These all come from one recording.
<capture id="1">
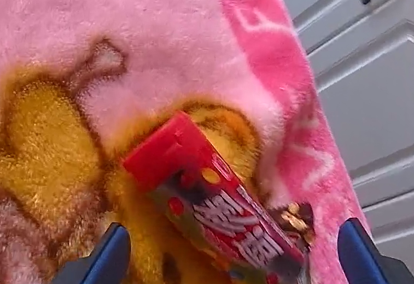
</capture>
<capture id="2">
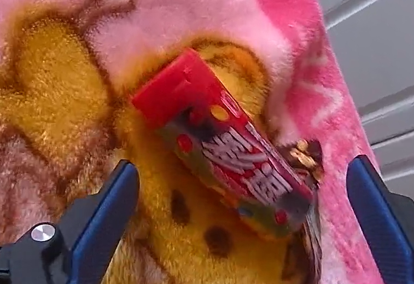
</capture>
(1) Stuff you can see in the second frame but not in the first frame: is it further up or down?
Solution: Down.
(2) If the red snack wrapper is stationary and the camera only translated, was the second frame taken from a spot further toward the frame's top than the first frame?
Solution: No.
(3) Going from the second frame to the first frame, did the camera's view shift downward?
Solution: No.
